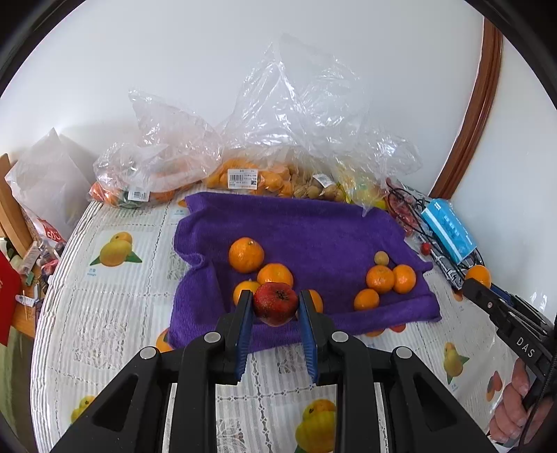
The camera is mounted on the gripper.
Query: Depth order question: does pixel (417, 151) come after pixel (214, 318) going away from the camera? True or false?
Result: True
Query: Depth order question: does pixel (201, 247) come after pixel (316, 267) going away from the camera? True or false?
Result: False
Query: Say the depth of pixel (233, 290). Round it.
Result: Pixel (233, 290) sits about 24 centimeters away.
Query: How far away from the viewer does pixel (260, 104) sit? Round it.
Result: 22 centimeters from the camera.
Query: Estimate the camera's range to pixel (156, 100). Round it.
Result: It's roughly 20 centimeters from the lens.
